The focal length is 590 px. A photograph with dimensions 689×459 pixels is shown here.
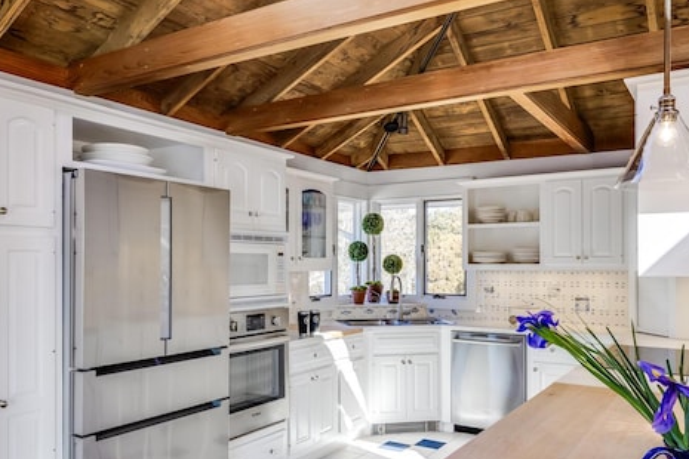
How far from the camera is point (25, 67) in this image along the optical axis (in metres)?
3.14

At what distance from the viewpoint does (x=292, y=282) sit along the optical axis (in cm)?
508

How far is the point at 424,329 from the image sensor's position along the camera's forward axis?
5.13 m

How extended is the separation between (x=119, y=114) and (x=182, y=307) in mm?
1062

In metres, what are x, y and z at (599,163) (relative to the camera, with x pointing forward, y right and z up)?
(5.29, 2.21, 0.57)

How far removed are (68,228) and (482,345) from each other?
3.46m

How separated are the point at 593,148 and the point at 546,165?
0.41 m

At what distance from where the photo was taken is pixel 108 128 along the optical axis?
3.10 metres

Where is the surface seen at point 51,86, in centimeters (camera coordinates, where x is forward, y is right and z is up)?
(328, -164, 79)

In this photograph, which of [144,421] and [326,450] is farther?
[326,450]

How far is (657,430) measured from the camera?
114 centimetres

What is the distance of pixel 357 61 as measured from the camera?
464 cm

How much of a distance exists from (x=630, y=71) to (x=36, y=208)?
9.88ft

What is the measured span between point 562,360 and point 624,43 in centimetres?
253

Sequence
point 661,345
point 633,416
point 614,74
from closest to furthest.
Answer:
1. point 633,416
2. point 614,74
3. point 661,345

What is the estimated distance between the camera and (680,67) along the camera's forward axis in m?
3.19

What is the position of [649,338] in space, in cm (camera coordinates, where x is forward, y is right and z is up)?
(430, 219, -79)

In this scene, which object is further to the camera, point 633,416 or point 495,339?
point 495,339

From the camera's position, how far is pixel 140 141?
3.52 m

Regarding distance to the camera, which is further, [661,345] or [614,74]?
[661,345]

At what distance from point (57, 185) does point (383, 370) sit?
3208mm

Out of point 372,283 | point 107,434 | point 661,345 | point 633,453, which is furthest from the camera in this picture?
point 372,283

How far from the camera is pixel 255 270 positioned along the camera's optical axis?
3963mm
